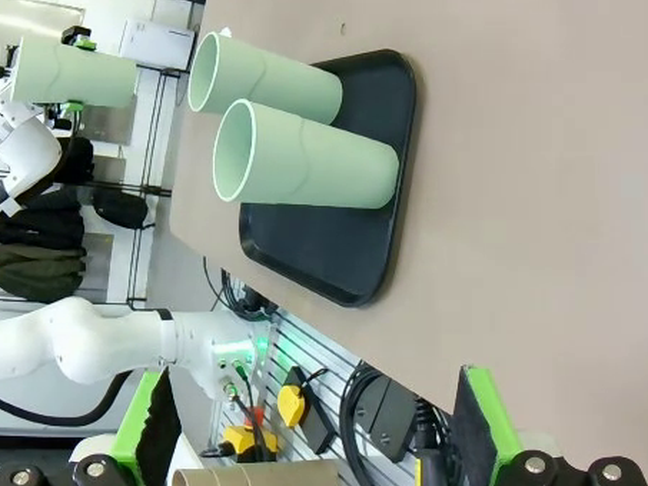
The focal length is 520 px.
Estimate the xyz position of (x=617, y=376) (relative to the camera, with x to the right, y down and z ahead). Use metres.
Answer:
(0.190, 0.086, 0.291)

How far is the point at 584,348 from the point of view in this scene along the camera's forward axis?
1.033 feet

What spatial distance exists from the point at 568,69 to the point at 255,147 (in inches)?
9.59

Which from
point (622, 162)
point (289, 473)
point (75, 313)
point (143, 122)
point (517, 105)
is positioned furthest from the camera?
point (143, 122)

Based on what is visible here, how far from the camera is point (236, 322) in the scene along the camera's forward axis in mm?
998

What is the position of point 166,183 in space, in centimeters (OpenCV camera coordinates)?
(-129.2, -48.7, 411.8)

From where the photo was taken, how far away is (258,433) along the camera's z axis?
917 mm

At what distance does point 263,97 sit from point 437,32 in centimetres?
19.0

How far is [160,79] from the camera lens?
12.896 ft

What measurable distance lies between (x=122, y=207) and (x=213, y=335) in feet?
10.342

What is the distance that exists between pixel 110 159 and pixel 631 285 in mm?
4109

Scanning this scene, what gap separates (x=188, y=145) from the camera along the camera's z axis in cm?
104.4

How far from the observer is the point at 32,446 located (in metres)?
4.120

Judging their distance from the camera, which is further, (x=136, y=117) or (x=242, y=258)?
(x=136, y=117)

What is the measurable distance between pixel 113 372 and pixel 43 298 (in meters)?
3.384

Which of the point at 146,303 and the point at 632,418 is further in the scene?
the point at 146,303

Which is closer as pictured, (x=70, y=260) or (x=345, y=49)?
(x=345, y=49)

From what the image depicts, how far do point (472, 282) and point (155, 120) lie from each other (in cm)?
399.8

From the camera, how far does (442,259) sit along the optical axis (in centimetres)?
43.4

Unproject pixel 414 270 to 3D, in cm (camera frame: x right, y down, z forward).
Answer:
(8.1, 2.5, 46.3)

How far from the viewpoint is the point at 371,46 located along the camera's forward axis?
0.538 metres

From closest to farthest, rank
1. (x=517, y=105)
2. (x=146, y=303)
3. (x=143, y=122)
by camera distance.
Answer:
(x=517, y=105) < (x=143, y=122) < (x=146, y=303)

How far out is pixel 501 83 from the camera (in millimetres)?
390
